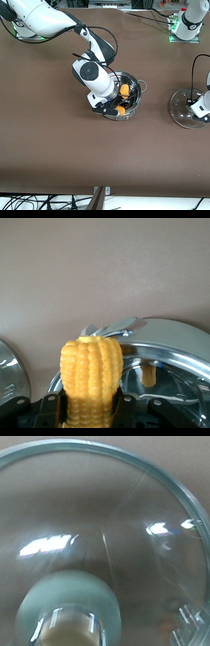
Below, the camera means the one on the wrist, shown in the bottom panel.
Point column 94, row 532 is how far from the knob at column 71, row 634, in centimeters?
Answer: Looks like 8.4 centimeters.
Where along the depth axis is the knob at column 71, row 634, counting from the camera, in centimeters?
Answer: Maybe 16.3 centimeters.
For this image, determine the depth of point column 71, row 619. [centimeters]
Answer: Point column 71, row 619 sits about 16.7 centimeters away.
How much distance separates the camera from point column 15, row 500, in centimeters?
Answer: The camera is 21.1 centimeters from point column 15, row 500.
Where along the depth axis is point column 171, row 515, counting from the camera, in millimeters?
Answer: About 218 millimeters.
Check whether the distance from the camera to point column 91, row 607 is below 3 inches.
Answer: No.
